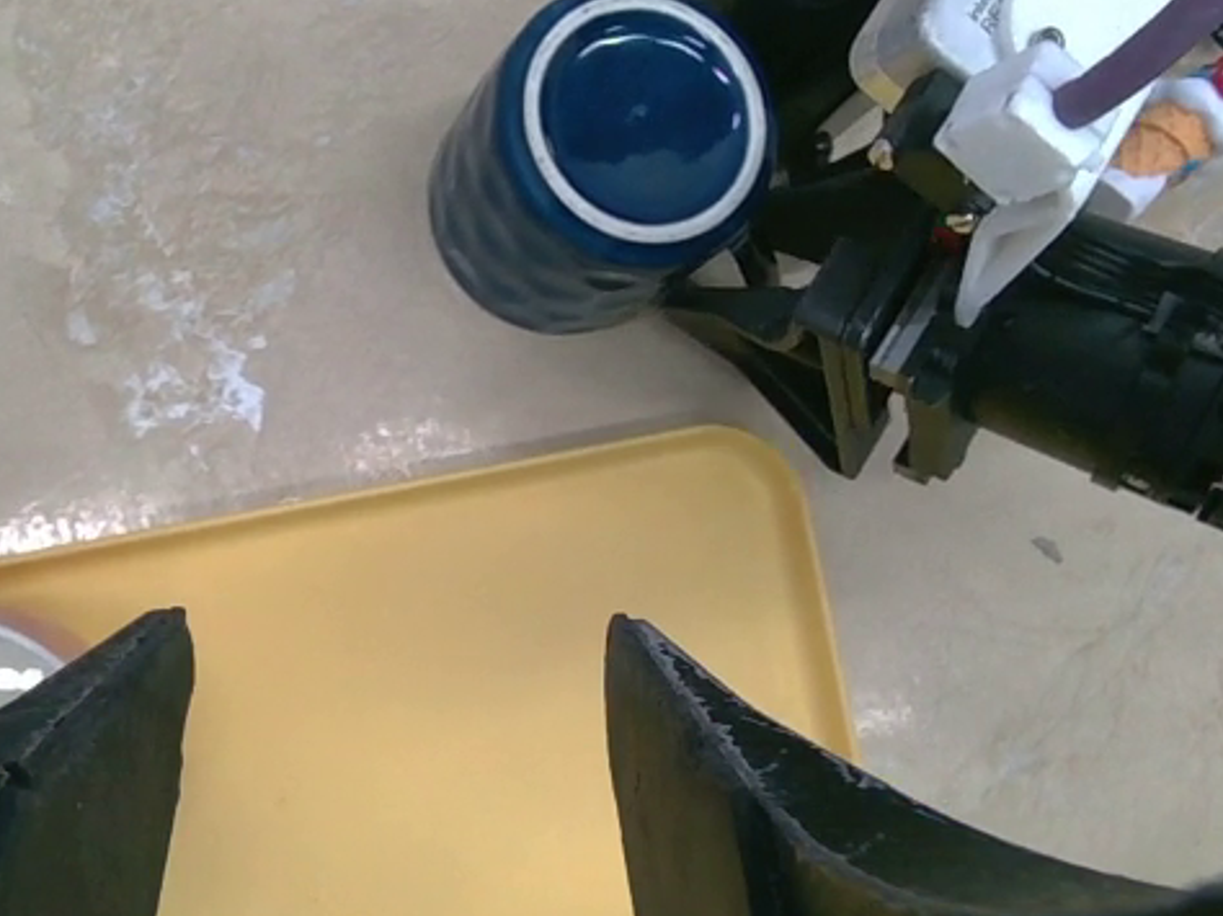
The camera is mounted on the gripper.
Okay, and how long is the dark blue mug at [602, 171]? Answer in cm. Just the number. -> 11.0
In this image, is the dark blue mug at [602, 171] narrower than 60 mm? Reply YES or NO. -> NO.
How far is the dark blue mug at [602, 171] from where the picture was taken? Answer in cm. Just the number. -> 29.7
